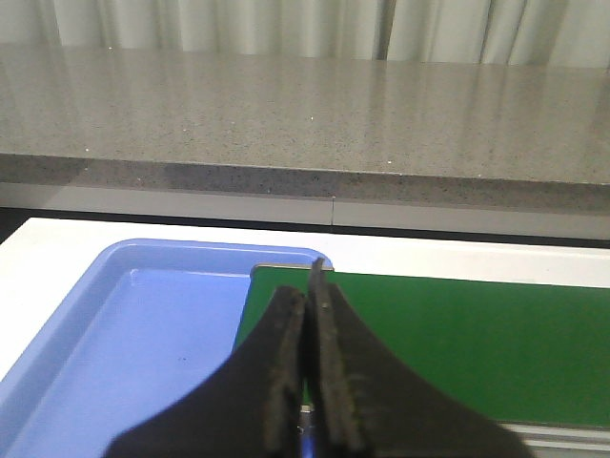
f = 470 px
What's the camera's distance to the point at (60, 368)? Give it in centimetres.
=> 41.6 cm
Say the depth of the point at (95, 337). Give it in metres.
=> 0.454 m
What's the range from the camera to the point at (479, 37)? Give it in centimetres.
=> 102.6 cm
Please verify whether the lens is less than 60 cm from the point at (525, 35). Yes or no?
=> no
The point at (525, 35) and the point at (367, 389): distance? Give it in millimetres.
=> 1129 mm
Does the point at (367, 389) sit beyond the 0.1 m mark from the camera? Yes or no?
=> no
